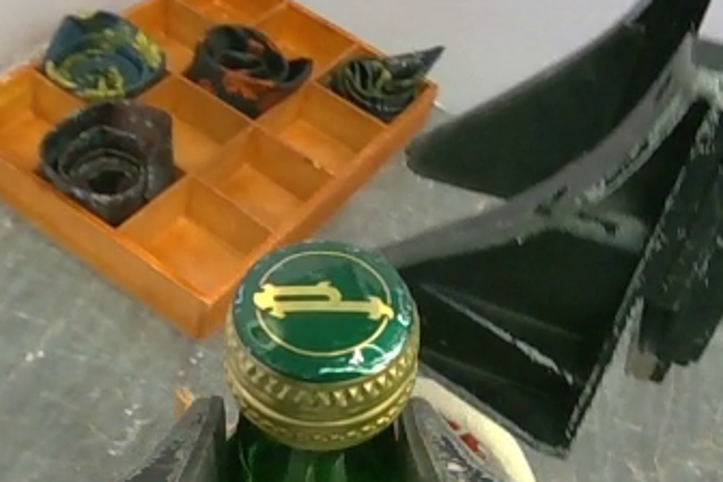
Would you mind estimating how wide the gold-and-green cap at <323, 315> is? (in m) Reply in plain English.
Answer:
The real-world width of the gold-and-green cap at <323, 315> is close to 0.025 m.
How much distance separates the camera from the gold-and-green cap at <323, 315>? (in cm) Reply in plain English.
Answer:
The gold-and-green cap at <323, 315> appears at a camera distance of 10.8 cm.
